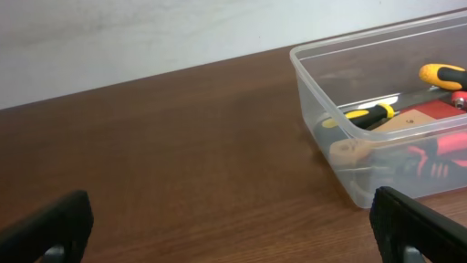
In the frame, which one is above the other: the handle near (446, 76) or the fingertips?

the handle near (446, 76)

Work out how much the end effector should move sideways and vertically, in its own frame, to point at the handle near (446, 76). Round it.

right by 27 centimetres, then down by 7 centimetres

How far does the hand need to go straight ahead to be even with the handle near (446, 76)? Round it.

28 centimetres

